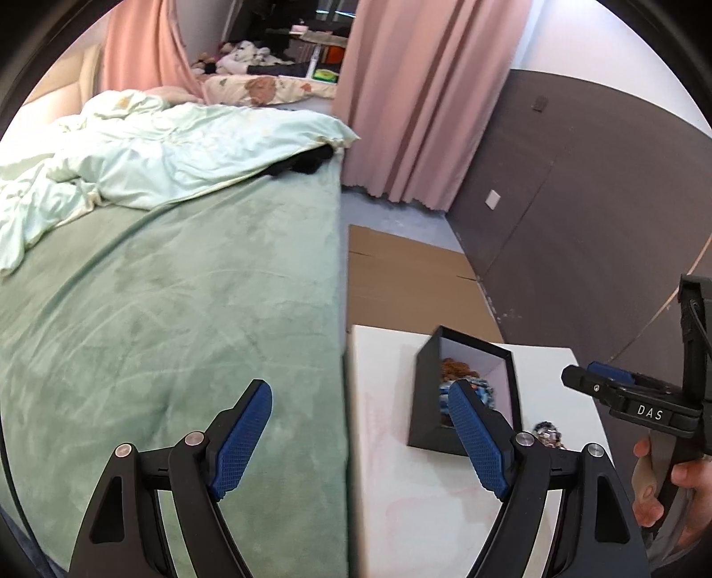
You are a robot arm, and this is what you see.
1. Distance of the green bed near x=177, y=288 from the lens, in cm? No need to be exact. Answer in JSON.
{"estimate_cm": 28}
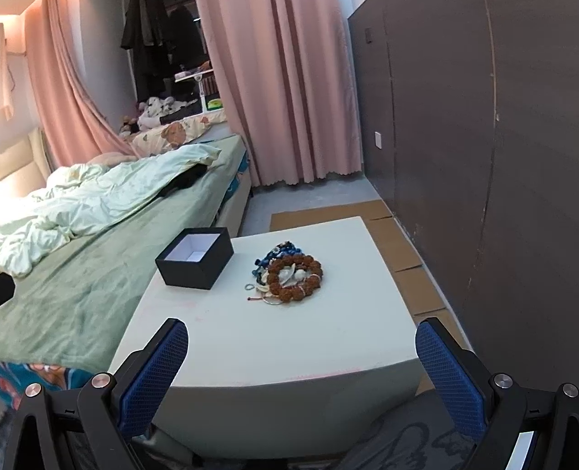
2. Distance of the spot at pixel x=72, y=333 from the lens, in cm? No need to be exact. Answer in JSON.
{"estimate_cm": 39}
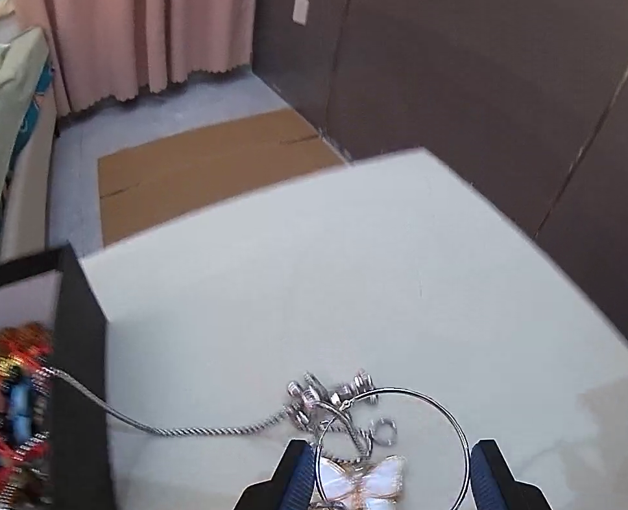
3. Distance of the black box near x=84, y=463 from the lens, in cm? No need to be exact. Answer in JSON.
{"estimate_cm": 12}
